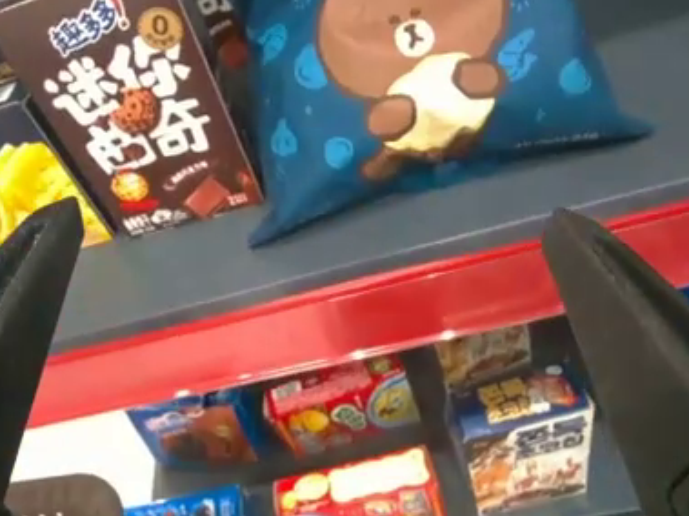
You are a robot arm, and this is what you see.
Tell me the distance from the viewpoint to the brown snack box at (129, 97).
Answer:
About 284 mm
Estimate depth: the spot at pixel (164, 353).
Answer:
About 304 mm
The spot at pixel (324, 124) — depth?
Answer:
About 277 mm
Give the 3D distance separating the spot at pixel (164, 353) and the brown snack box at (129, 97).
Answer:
About 131 mm
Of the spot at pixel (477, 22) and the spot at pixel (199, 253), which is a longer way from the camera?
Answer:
The spot at pixel (199, 253)
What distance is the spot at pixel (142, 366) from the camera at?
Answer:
About 307 mm
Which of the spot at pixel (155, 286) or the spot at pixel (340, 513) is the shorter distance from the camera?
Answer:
The spot at pixel (155, 286)
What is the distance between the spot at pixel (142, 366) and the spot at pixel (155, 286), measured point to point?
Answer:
About 44 mm
